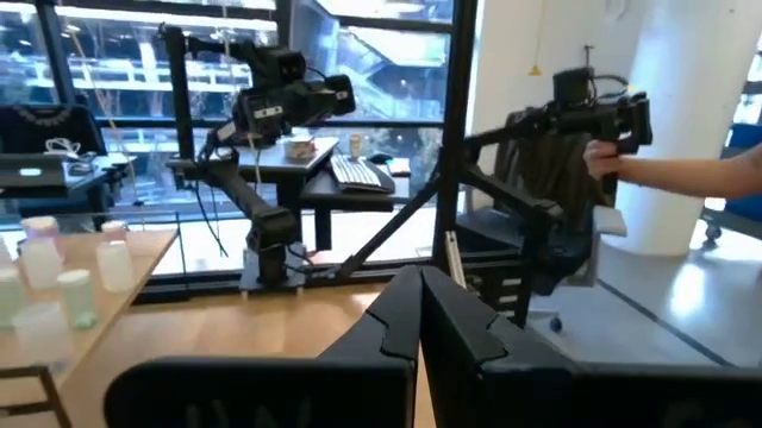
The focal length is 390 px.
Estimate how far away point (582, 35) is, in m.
3.217
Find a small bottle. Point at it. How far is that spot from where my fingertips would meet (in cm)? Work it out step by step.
Where the fingertips would meet: pixel (420, 285), depth ≈ 11.0 cm
Small bottle: pixel (75, 283), depth ≈ 40.0 cm
Forward = object depth − fingertip depth = 40.0 − 11.0 = 29.0 cm
Right of the fingertips ≈ -33.5 cm
Down from the fingertips ≈ 5.0 cm
Total distance = √(forward² + right² + down²) = √(29.0² + (-33.5)² + 5.0²) = 44.6 cm
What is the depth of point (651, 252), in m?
3.334
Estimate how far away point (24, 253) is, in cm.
46.9
